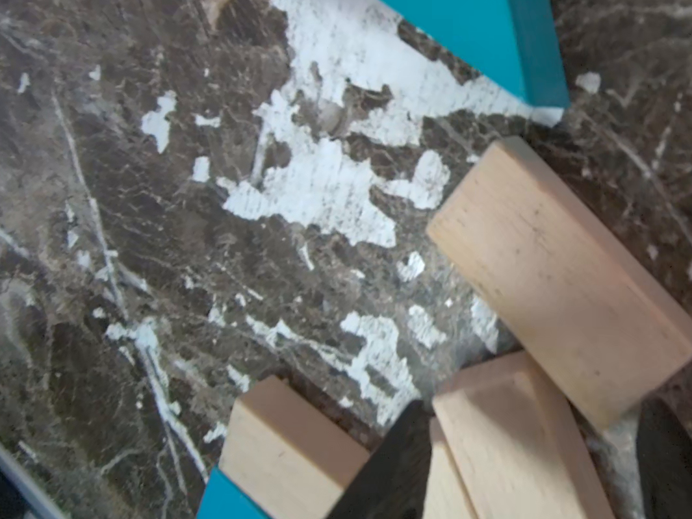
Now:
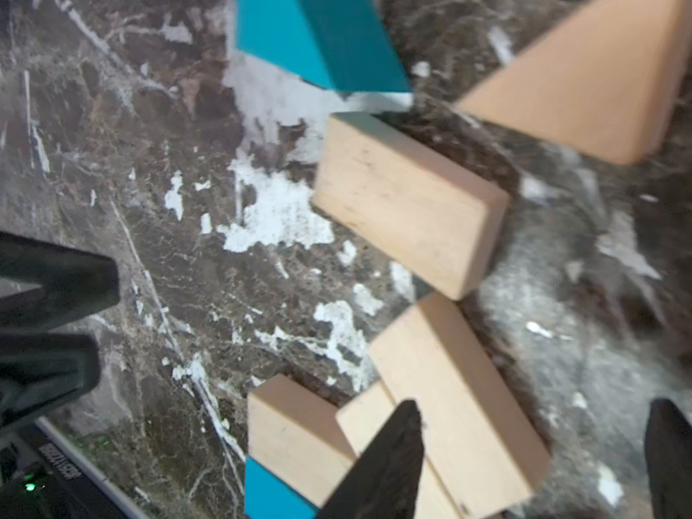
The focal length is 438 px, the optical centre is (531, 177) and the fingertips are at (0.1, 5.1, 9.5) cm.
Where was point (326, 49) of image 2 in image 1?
[521, 42]
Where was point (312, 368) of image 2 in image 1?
[322, 381]
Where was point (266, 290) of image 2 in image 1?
[276, 275]
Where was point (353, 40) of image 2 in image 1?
[537, 30]
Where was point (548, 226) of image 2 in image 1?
out of view
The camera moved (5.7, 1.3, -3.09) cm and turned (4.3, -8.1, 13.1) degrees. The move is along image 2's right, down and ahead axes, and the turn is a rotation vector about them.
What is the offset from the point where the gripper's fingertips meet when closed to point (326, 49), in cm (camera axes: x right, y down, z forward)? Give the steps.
Match in image 1: (521, 42)
Lens distortion: small
Without the rotation = (521, 42) rotated by (-4.3, 8.1, -13.1) degrees = (556, 75)
Parallax in x = 556 - 326 = 230 px
Pixels from centre = 556 - 531 = 25 px
Depth = (focal length * move right - pixels from centre * move ahead) / parallax = (438 * 5.7 - 25 * (-3.09)) / 230 = (2496.6 - (-77.25)) / 230 = 2573.85 / 230 = 11.2 cm
Right of the camera ≈ -5.3 cm
Down from the camera ≈ -3.1 cm
From the fingertips = (right, down, depth) - fingertips = (-5.3, -3.1, 11.2) - (0.1, 5.1, 9.5) = (-5.4, -8.2, 1.7) cm
Would closing now pinch that exact spot? no
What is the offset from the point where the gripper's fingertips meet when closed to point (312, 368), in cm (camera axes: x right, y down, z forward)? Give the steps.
Match in image 1: (322, 381)
Lens distortion: small
Without the rotation = (322, 381) rotated by (-4.3, 8.1, -13.1) degrees = (440, 447)
Parallax in x = 440 - 312 = 128 px
Pixels from centre = 440 - 531 = -91 px
Depth = (focal length * move right - pixels from centre * move ahead) / parallax = (438 * 5.7 - (-91) * (-3.09)) / 128 = (2496.6 - 281.19) / 128 = 2215.41 / 128 = 17.3 cm
Right of the camera ≈ -8.7 cm
Down from the camera ≈ 7.1 cm
From the fingertips = (right, down, depth) - fingertips = (-8.7, 7.1, 17.3) - (0.1, 5.1, 9.5) = (-8.8, 2.0, 7.8) cm
Would closing now pinch that exact spot? no
